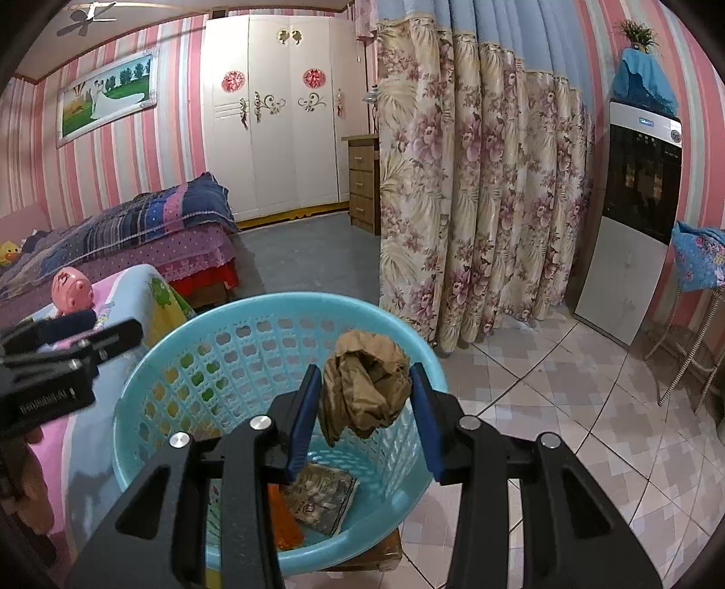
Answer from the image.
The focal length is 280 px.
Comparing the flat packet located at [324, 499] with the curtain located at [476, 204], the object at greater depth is the curtain.
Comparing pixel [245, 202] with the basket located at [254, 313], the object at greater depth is pixel [245, 202].
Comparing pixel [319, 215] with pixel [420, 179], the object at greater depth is pixel [319, 215].
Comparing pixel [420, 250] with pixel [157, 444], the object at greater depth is pixel [420, 250].
